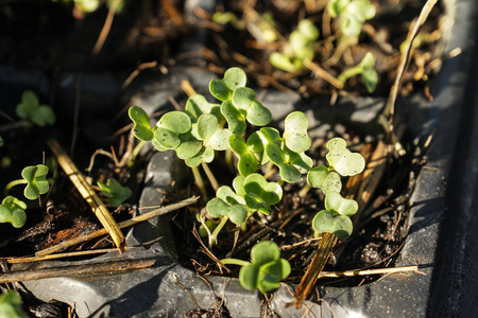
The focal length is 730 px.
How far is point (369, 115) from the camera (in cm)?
21.2
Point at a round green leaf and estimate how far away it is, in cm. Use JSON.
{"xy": [296, 131], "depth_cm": 17.6}
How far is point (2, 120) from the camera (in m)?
0.212
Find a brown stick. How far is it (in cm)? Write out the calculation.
Position in the image: (120, 226)
Opposite edges: (35, 253), (197, 198)
Size in pixels = √((197 - 35)² + (253 - 198)²) = 171 px
Actual size ≈ 4.2 cm
Depth = focal length × actual size / size in pixels = 730 × 4.2 / 171 = 17.9 cm
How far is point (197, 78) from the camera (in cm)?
22.5
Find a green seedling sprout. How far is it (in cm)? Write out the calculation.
Position in the image: (242, 200)
Opposite edges: (211, 216), (277, 183)
Size in pixels = √((277 - 211)² + (216 - 183)²) = 74 px
Actual size ≈ 1.8 cm
Depth = focal length × actual size / size in pixels = 730 × 1.8 / 74 = 17.8 cm
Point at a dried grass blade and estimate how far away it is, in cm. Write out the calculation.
Position in the image: (88, 195)
Opposite edges: (50, 139), (124, 248)
Size in pixels = √((124 - 50)² + (248 - 139)²) = 132 px
Actual size ≈ 3.5 cm
Depth = focal length × actual size / size in pixels = 730 × 3.5 / 132 = 19.4 cm
